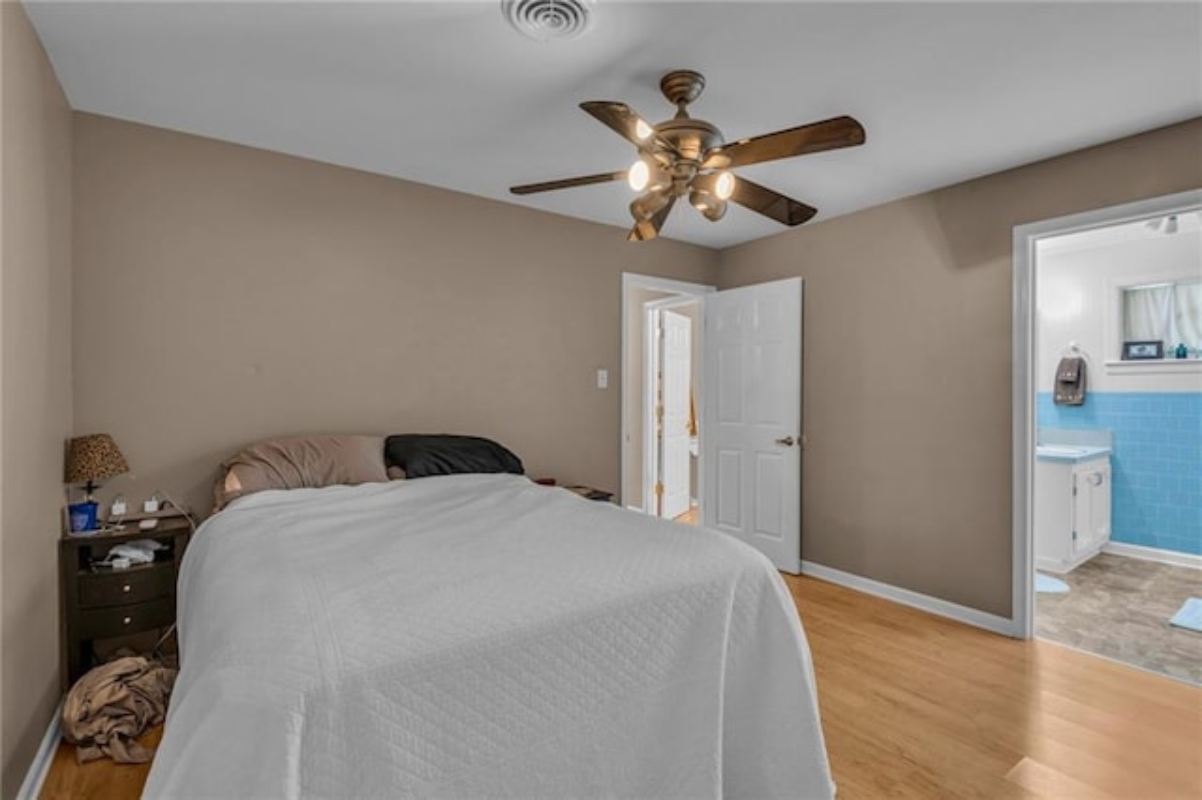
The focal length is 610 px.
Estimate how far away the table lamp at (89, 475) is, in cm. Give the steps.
Edges: (96, 433), (96, 530)
Actual size ≈ 38.8 cm
Size in pixels = 530 - 433 = 97 px
Distance = focal length × actual size / size in pixels = 610 × 38.8 / 97 = 244.0 cm
